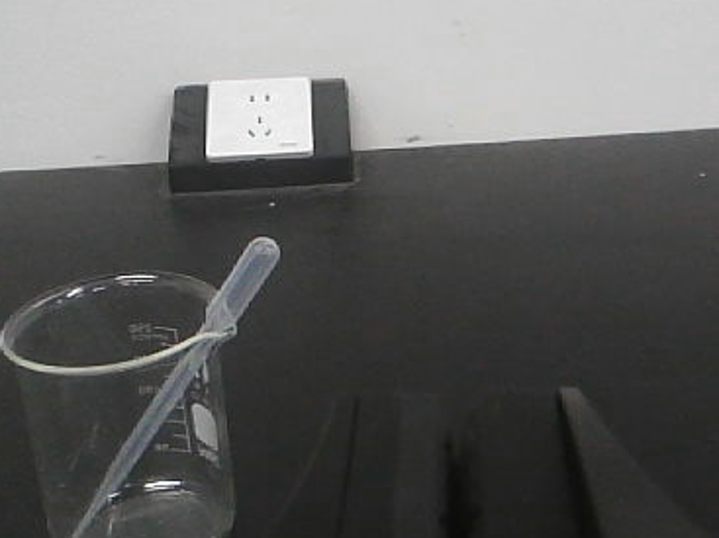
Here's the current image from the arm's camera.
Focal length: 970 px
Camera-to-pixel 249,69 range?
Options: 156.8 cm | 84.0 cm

84.0 cm

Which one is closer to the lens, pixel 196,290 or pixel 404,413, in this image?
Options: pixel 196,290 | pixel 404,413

pixel 404,413

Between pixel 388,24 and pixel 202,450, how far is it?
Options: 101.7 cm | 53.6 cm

53.6 cm

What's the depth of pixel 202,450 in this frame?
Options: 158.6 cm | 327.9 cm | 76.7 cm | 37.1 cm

37.1 cm

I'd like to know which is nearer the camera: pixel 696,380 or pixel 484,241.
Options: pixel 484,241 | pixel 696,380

pixel 696,380

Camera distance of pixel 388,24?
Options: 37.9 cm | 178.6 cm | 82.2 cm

82.2 cm

